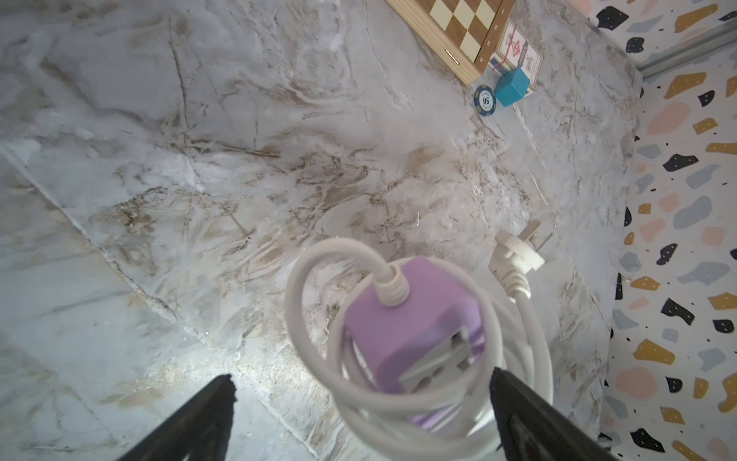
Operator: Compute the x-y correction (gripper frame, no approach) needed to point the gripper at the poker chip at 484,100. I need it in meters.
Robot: The alignment correction needed for the poker chip at 484,100 in the gripper frame is 0.174 m right and 0.088 m up.
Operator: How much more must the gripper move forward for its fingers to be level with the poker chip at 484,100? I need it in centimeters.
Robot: The fingertips would come level with the poker chip at 484,100 after a forward move of 35.2 cm.
